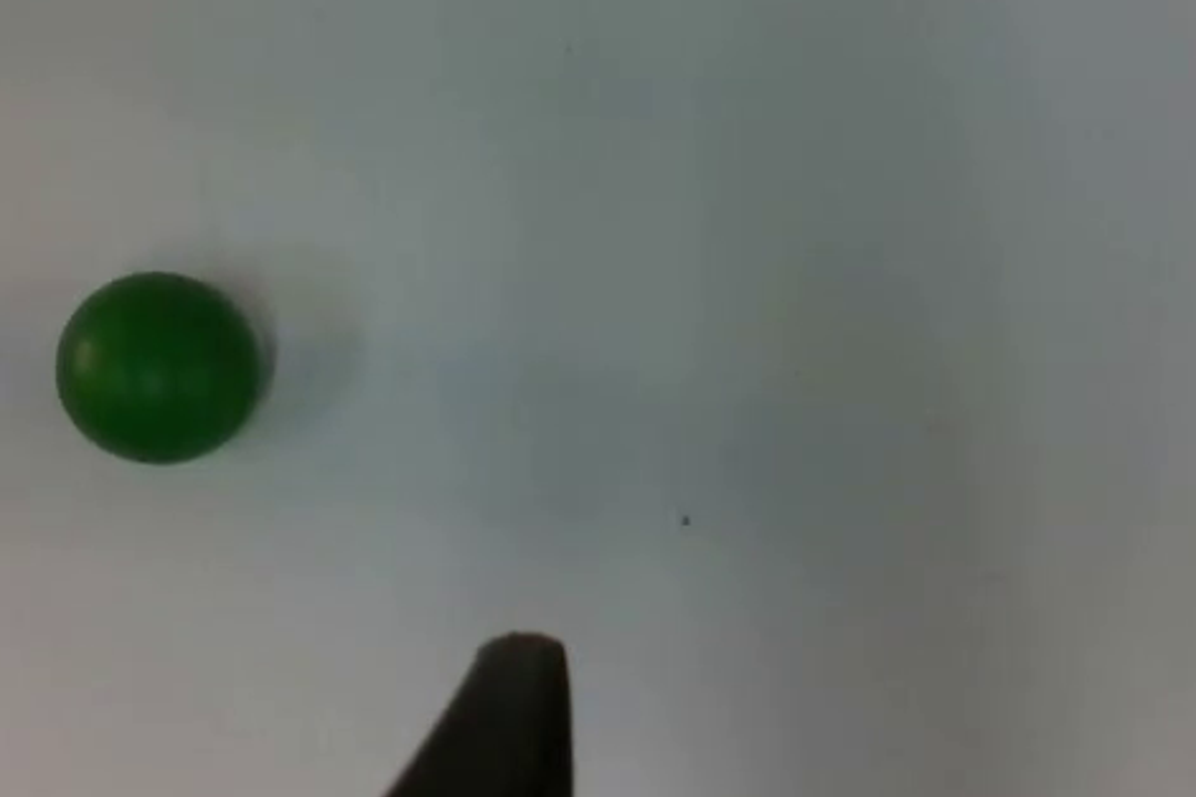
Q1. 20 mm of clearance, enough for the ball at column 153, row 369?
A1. no

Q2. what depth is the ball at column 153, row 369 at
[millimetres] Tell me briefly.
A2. 345 mm or so.

